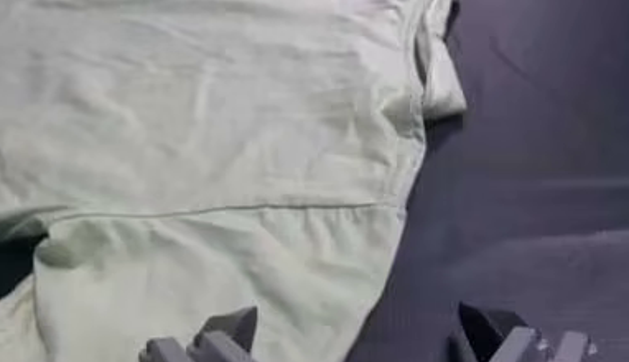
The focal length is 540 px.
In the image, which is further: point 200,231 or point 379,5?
point 379,5

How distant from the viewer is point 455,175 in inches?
12.25

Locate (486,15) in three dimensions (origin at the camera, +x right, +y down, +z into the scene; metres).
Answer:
(0.146, -0.140, 0.455)

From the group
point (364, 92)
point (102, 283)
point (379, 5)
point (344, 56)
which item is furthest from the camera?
point (379, 5)

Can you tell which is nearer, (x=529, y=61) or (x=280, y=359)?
(x=280, y=359)

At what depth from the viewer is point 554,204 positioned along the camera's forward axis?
11.21 inches

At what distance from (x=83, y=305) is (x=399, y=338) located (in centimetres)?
15.4

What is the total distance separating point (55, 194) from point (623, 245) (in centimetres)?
31.5

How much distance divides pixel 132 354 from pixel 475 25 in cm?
35.8

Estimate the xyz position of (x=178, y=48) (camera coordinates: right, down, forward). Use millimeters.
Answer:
(-114, -111, 462)

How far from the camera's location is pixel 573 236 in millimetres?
267

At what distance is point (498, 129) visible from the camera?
33.8cm

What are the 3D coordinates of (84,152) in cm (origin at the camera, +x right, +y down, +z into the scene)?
(-15.0, -1.9, 36.0)

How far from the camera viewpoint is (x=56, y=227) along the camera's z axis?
30.0 cm

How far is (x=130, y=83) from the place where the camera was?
424 millimetres

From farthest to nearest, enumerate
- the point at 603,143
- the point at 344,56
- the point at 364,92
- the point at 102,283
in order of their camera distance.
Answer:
the point at 344,56, the point at 364,92, the point at 603,143, the point at 102,283

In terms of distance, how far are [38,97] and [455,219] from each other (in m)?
0.326

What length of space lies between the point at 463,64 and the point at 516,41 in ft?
0.175

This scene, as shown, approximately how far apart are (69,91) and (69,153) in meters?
0.084

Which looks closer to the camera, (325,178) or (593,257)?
(593,257)

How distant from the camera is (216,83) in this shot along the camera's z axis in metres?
0.412

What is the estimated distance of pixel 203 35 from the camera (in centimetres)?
47.6

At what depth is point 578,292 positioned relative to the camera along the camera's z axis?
24.3cm
